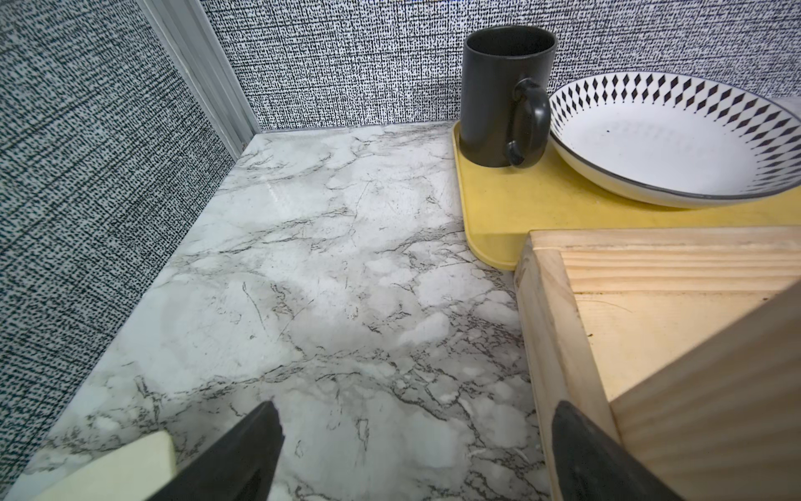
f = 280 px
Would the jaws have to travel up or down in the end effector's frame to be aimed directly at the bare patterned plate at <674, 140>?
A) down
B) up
B
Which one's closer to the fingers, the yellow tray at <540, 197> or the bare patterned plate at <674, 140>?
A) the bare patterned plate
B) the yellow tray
B
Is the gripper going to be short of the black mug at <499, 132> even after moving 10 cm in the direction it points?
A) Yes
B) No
A
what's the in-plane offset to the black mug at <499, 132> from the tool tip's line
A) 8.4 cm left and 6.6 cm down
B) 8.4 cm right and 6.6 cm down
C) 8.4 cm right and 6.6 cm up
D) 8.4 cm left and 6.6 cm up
C
